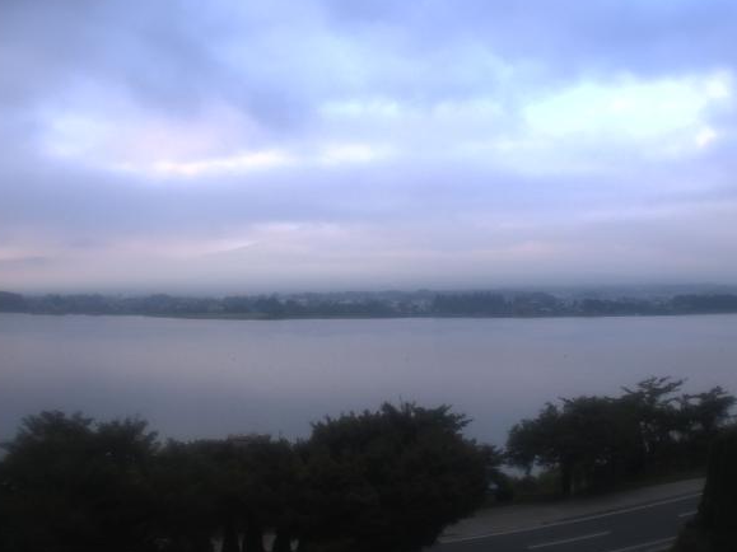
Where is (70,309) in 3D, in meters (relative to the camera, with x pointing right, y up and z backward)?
(-10.80, -1.22, -29.50)

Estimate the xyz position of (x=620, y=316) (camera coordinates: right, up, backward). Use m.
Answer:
(15.51, -2.47, -49.98)

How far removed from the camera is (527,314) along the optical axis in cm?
4915

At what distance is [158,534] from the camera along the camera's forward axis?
992cm

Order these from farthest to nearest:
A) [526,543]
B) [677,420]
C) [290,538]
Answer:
[677,420], [526,543], [290,538]

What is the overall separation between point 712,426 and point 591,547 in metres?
10.8

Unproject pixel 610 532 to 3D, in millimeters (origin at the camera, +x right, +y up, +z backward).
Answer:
(4516, -4789, -15191)

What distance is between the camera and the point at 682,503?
57.3ft

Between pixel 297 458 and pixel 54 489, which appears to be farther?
pixel 297 458

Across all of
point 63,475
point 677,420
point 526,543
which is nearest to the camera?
point 63,475

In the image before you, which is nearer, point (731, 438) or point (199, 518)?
point (199, 518)

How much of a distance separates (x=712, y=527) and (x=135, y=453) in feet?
28.3

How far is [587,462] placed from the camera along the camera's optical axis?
20.3 meters

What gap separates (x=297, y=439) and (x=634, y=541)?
6367 mm

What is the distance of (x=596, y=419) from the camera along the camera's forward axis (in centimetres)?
2023

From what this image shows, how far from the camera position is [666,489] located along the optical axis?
1923 centimetres

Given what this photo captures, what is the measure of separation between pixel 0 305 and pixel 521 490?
14230 mm

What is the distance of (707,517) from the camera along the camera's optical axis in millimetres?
12558

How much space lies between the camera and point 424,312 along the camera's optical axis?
49.8 metres

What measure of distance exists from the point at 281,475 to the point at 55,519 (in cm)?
309

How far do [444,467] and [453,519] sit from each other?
76cm

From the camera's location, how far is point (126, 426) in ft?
34.2
